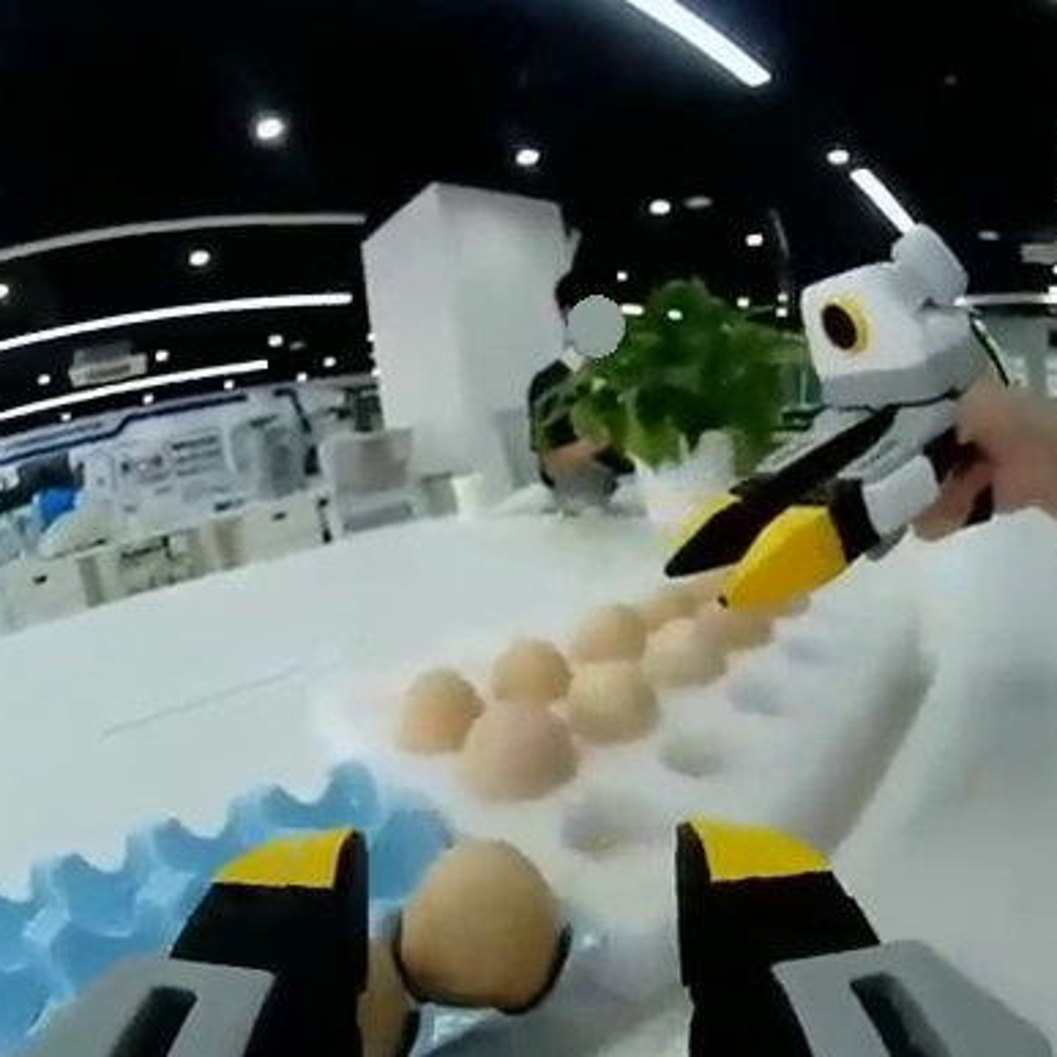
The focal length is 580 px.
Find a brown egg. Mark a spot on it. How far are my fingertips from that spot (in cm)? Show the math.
Where the fingertips would meet: pixel (496, 784), depth ≈ 12.4 cm
Brown egg: pixel (441, 708), depth ≈ 24.2 cm
Forward = object depth - fingertip depth = 24.2 - 12.4 = 11.8 cm
Right of the fingertips ≈ -2.6 cm
Down from the fingertips ≈ 1.3 cm
Distance = sqrt(forward^2 + right^2 + down^2) = sqrt(11.8^2 + (-2.6)^2 + 1.3^2) = 12.2 cm
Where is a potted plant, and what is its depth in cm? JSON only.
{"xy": [708, 381], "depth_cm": 66.5}
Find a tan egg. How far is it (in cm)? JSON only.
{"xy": [482, 921], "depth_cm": 12.1}
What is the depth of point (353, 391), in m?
5.58
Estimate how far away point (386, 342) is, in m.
3.88
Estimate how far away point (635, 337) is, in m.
0.73
